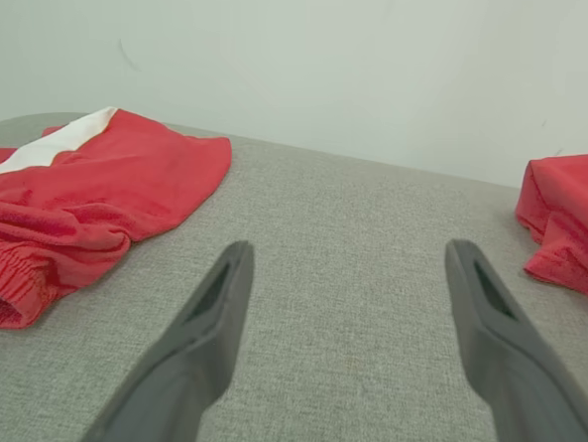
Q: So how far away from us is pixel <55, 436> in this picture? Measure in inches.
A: Its depth is about 7.5 in.
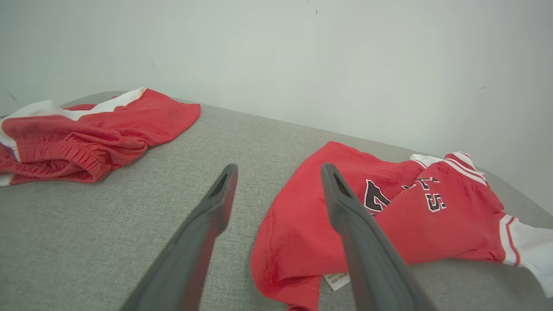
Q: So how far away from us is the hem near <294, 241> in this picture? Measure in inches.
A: Its depth is about 6.7 in.
